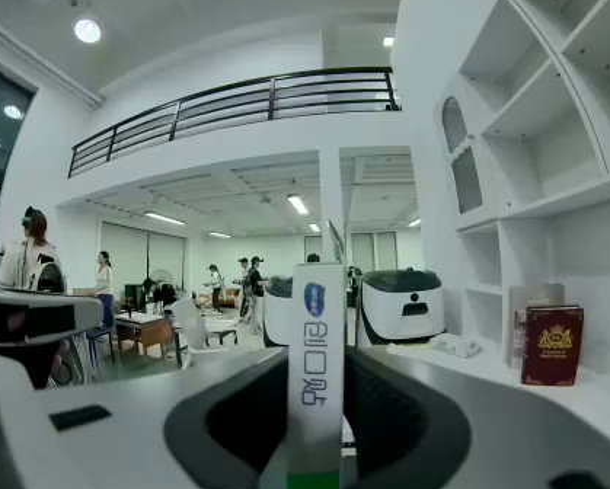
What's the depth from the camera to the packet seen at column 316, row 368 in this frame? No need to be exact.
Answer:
~9 cm.
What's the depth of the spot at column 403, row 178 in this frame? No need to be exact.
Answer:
~343 cm.
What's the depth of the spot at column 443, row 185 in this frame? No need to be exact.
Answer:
~143 cm.
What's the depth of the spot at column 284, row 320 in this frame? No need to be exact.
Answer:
~130 cm.
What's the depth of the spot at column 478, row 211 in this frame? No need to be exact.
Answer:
~68 cm.
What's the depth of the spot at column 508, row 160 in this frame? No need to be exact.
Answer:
~58 cm.
